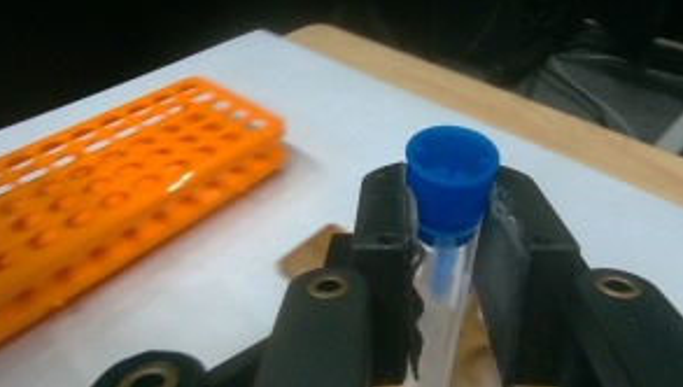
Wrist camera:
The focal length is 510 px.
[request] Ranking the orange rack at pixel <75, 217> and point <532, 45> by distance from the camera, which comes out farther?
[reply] The farther one is point <532, 45>.
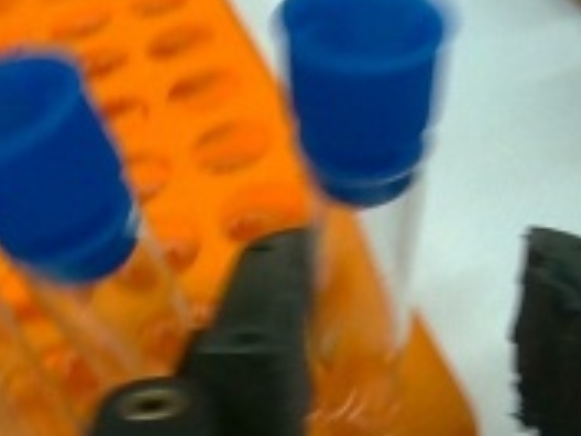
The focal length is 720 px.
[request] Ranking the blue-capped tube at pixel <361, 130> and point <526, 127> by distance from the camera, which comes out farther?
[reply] The farther one is point <526, 127>.
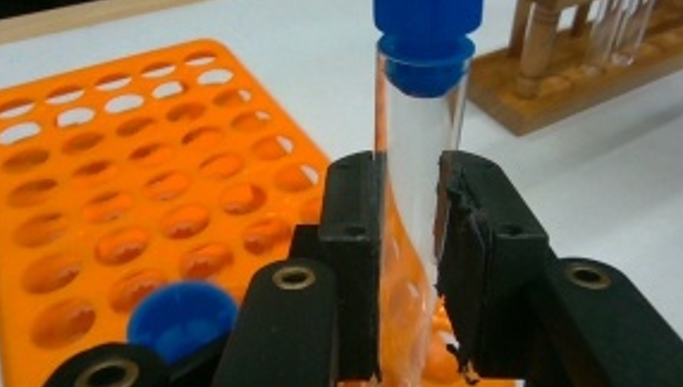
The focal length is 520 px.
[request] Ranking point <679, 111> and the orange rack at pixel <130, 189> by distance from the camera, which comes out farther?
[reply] The farther one is point <679, 111>.
